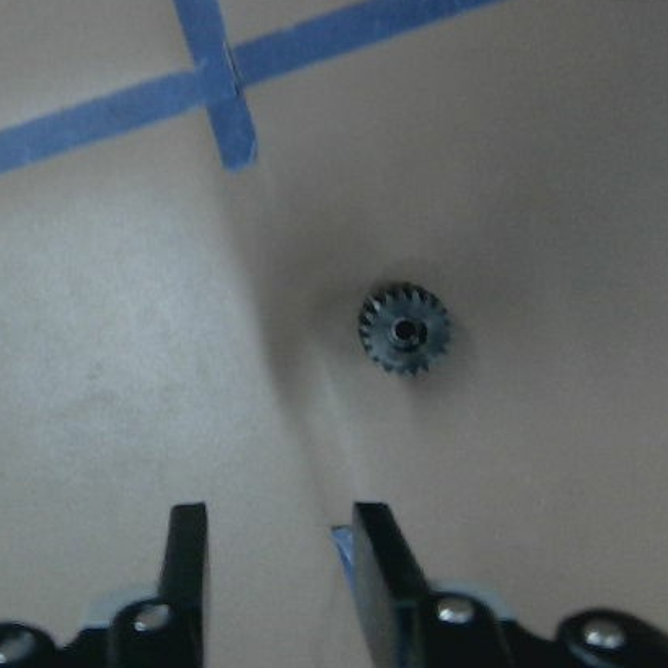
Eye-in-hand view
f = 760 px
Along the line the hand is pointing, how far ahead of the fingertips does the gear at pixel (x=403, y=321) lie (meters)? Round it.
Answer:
0.03 m
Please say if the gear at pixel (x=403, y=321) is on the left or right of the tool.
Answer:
right
